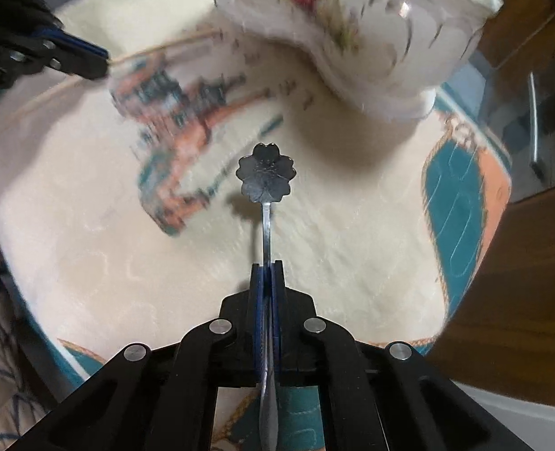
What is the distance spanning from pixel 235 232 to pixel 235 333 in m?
0.070

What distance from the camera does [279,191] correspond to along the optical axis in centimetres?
13.3

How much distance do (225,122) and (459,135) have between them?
192 millimetres

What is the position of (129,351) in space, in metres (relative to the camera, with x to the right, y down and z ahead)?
(-0.043, 0.038, 0.067)

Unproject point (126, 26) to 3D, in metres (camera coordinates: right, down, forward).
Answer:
(-0.122, -0.159, 0.154)

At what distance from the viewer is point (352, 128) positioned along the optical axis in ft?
0.560

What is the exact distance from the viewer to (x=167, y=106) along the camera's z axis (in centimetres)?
14.9

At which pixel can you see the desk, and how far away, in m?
(97, 231), 0.128 m

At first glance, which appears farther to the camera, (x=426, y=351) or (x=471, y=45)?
(x=426, y=351)

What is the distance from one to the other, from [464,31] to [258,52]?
0.456 ft

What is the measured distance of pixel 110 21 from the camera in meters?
0.151

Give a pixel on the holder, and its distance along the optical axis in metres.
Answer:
[362, 21], 0.102 metres

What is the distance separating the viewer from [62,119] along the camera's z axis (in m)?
0.132

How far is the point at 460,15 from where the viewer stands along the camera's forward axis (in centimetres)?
7.6

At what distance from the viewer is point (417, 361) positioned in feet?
0.212

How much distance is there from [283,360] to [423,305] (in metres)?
0.124

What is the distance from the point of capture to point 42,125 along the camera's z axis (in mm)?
128

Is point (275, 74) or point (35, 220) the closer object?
point (35, 220)

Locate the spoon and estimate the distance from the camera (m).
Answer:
[266,173], 0.132 m

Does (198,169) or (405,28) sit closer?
(405,28)
